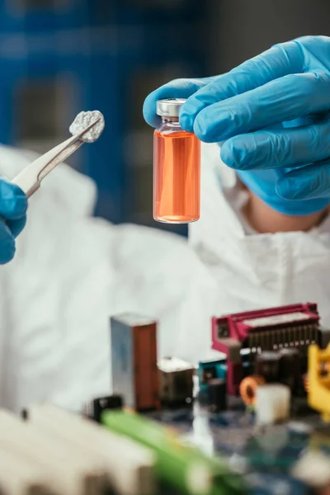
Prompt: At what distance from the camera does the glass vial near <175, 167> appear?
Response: ~22.9 inches

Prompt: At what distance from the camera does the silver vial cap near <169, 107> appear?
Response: ~22.4 inches

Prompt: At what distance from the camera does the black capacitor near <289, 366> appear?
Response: ~22.4 inches

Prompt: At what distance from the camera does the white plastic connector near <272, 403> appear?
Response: ~21.4 inches

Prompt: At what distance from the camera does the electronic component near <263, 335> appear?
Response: ~23.3 inches

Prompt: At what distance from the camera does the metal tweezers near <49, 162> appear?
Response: ~22.6 inches

